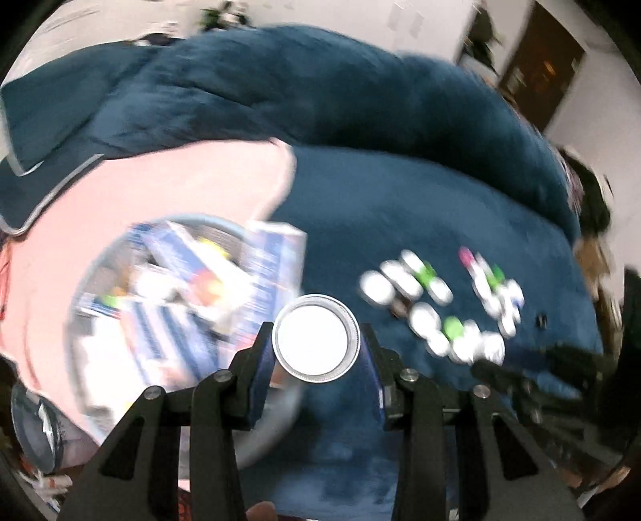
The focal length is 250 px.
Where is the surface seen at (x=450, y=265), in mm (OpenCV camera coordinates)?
(224, -1, 380)

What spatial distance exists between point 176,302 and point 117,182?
1.264ft

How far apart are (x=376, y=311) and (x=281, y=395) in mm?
176

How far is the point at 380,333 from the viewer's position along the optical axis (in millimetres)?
294

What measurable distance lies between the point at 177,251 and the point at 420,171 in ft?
1.823

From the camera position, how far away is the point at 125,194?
0.344 metres

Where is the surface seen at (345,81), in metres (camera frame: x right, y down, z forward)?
(0.057, -0.408, 0.434)

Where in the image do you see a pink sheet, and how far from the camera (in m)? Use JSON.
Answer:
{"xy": [168, 180], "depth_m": 0.385}

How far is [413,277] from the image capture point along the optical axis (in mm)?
330

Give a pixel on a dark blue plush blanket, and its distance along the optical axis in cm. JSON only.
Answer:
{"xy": [421, 209], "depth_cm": 45.9}

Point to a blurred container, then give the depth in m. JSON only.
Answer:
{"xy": [188, 289], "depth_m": 0.187}

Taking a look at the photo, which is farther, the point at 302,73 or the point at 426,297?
the point at 302,73

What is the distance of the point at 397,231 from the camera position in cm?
40.5

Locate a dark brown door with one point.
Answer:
[540,67]

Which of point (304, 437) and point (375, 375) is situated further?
point (304, 437)

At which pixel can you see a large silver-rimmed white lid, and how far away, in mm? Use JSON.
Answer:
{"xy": [316, 340], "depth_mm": 114}

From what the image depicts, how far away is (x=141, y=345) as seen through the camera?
15.2 cm

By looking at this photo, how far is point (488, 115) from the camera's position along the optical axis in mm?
440

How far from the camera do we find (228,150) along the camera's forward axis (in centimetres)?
47.0

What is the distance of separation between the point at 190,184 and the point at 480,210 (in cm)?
64.6

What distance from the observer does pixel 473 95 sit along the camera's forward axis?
41.8cm

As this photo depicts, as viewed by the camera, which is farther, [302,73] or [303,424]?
[302,73]
